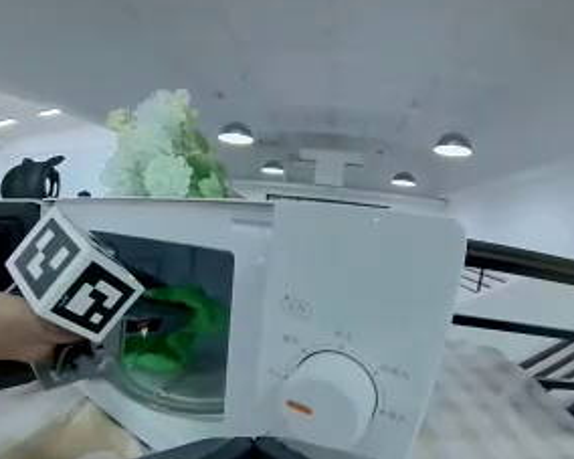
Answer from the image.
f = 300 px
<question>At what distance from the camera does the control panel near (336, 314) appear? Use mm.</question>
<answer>It's 122mm away.</answer>
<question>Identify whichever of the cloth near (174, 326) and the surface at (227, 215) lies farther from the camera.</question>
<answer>My answer is the cloth near (174, 326).</answer>
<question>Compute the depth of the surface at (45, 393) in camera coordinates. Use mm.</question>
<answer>Looks like 285mm.</answer>
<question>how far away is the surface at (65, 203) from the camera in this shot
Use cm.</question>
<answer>That's 28.8cm.</answer>
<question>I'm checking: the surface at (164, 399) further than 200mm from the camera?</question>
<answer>Yes.</answer>
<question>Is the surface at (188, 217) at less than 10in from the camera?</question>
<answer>Yes.</answer>
